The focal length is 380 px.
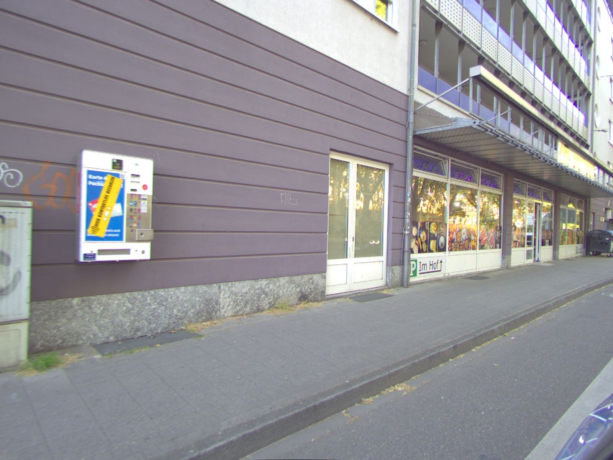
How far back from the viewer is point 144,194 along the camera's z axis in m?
3.91

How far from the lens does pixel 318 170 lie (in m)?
6.16

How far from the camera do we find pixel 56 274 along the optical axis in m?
3.60

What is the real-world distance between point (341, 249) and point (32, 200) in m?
4.69

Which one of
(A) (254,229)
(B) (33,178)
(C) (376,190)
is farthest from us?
(C) (376,190)

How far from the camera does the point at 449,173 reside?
11467 mm

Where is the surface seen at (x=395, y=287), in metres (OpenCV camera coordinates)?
(1.79, 1.12, 7.73)

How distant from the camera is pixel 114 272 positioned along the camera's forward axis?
398 cm

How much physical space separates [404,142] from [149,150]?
540 cm

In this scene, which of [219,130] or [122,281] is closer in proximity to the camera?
[122,281]

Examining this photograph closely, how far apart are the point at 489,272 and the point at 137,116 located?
10.3 meters

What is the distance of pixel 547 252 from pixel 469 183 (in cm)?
799

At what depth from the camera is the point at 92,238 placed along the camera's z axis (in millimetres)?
3570

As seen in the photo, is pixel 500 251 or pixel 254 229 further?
pixel 500 251

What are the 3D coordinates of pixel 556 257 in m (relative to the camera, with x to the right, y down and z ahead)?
(10.92, 1.16, 16.93)

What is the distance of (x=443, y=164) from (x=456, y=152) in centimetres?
40

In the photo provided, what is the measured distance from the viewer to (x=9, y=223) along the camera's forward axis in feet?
10.1

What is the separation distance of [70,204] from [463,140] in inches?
320

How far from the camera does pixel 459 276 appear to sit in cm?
975

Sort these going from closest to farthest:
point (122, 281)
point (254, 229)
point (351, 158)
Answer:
1. point (122, 281)
2. point (254, 229)
3. point (351, 158)

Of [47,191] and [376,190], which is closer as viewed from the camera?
[47,191]

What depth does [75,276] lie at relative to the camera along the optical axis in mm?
3742

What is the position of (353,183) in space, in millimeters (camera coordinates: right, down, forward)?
(850, -817, 6945)
